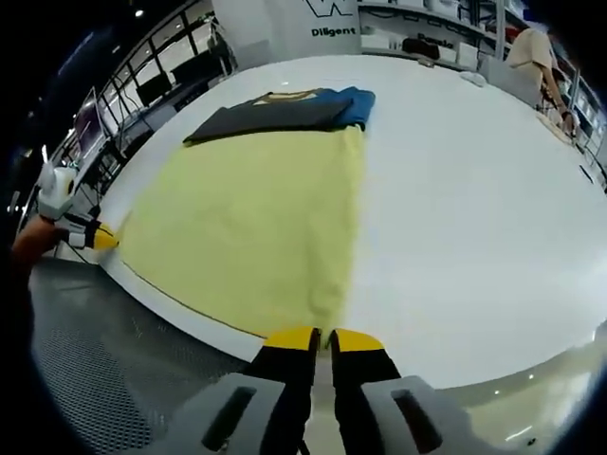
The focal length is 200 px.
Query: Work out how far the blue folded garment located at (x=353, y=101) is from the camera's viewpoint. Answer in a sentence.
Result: The camera sees the blue folded garment located at (x=353, y=101) at a depth of 25.1 cm.
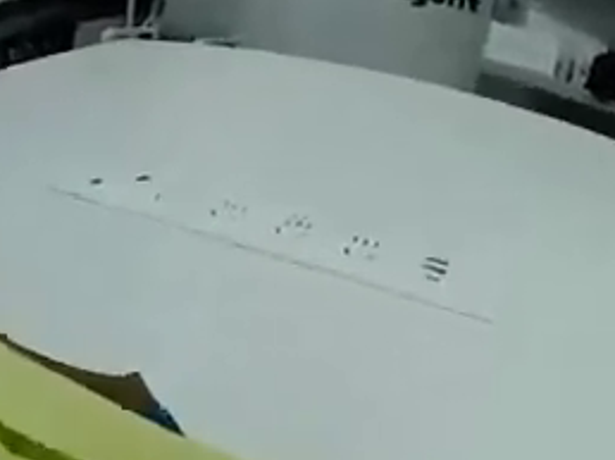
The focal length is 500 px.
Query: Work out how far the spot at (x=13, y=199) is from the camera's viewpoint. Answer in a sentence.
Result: The camera sees the spot at (x=13, y=199) at a depth of 29.3 cm.
